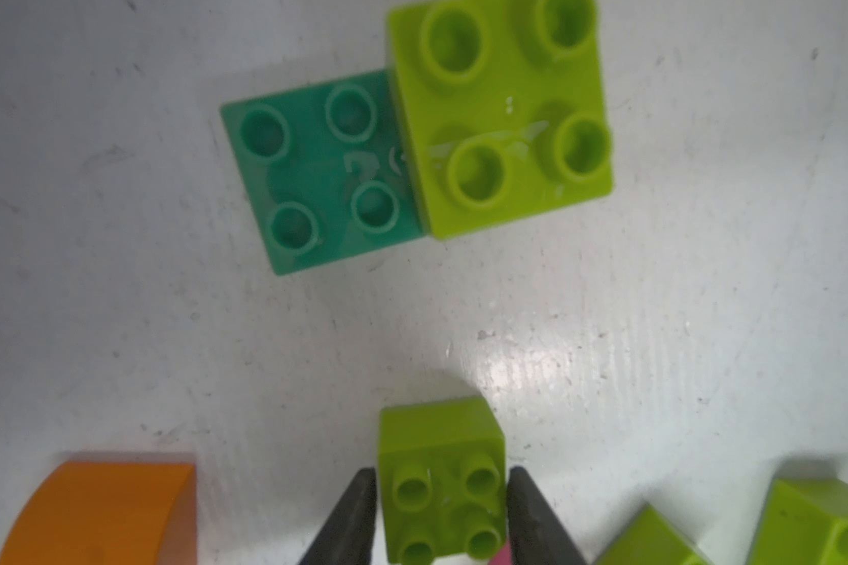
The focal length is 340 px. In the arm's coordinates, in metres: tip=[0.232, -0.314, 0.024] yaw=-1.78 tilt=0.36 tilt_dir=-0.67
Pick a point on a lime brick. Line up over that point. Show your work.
Lime brick: at (440, 441)
Where the gripper would land: (425, 477)
Error right in the image ~ 0.002 m
Error up in the image ~ 0.016 m
Image right, in the arm's axes = (cos(yaw), sin(yaw)) = (cos(-1.78), sin(-1.78)) = (-0.208, -0.978)
Image up, in the arm's axes = (-sin(yaw), cos(yaw)) = (0.978, -0.208)
Move = error right * image right + error up * image up = 0.002 * (-0.208, -0.978) + 0.016 * (0.978, -0.208) = (0.015, -0.005) m
Target = tip + move = (0.232, -0.314) + (0.015, -0.005) = (0.247, -0.319) m
Length of the move = sqrt(0.015**2 + (-0.005)**2) = 0.016 m
Lined up before the move (within 0.02 m)? 0.016 < 0.02, so yes
